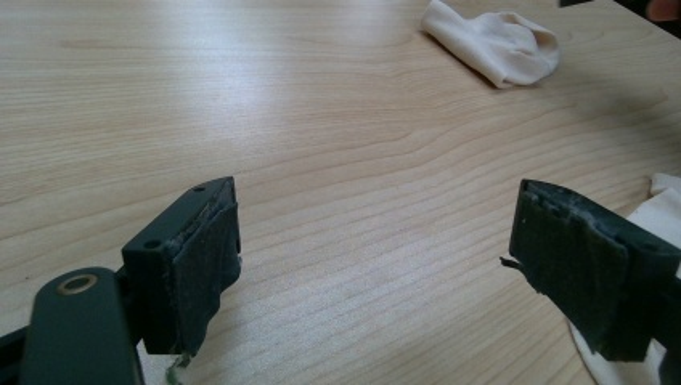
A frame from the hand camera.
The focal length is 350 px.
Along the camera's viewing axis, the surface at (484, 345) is 119 millimetres out.
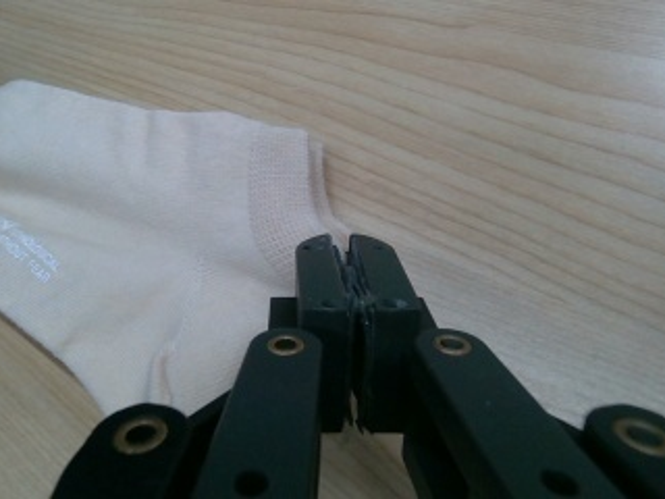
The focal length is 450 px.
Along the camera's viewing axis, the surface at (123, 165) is 136 millimetres out.
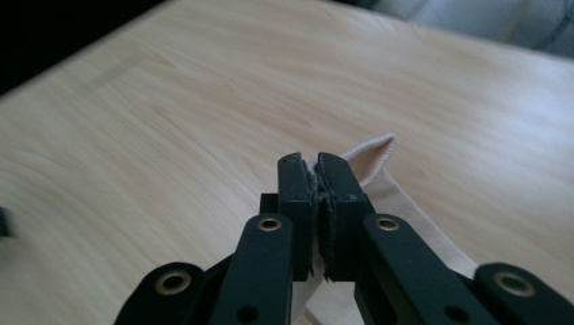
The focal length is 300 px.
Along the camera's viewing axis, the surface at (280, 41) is 324 millimetres out.
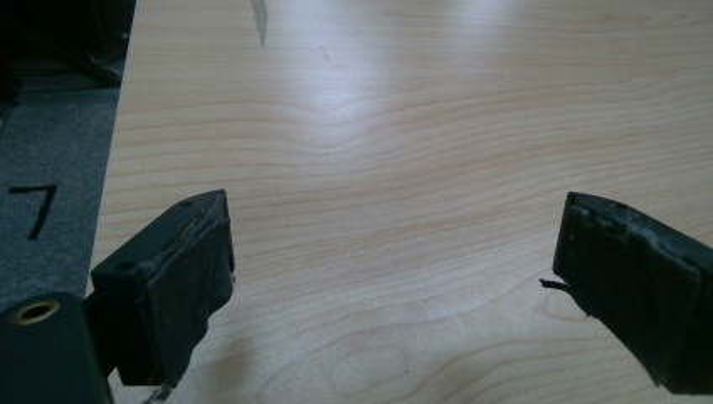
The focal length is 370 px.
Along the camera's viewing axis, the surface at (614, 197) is 168 millimetres out.
